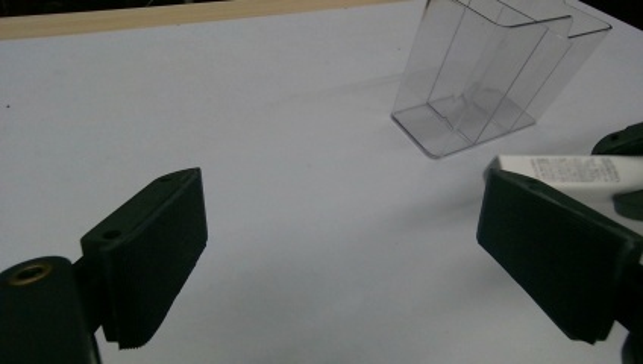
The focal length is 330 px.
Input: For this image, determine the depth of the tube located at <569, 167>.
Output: About 15.6 cm from the camera.
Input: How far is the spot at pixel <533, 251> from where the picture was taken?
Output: It's 8.2 cm away.
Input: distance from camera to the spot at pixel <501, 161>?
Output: It's 15.8 cm away.
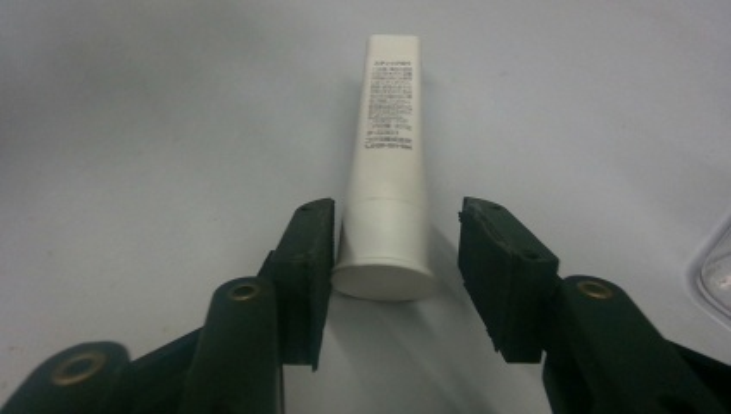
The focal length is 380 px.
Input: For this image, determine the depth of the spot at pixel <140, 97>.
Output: About 15.1 cm from the camera.
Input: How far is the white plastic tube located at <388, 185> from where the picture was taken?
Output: It's 9.8 cm away.
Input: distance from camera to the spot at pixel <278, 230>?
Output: It's 11.9 cm away.
